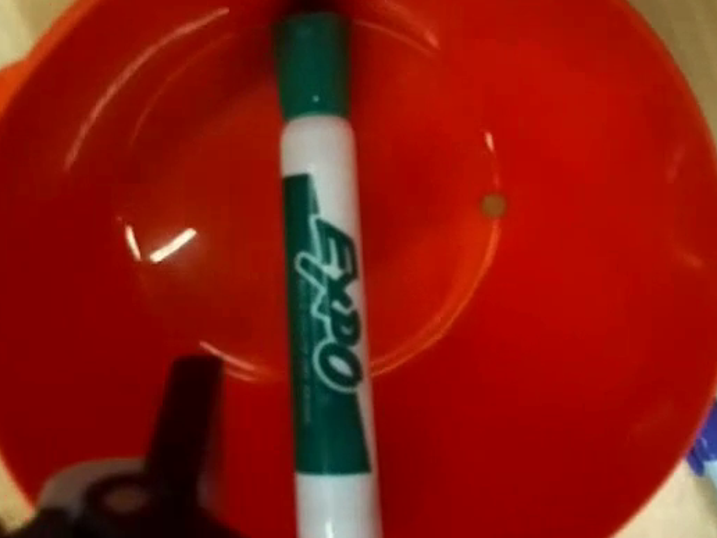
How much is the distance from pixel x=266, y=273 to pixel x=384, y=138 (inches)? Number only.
1.8
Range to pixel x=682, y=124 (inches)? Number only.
7.2
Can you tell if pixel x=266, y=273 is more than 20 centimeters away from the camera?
Yes.
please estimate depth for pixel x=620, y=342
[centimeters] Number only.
21.6
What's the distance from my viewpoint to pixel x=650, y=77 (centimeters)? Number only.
18.2
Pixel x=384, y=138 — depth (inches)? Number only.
9.8
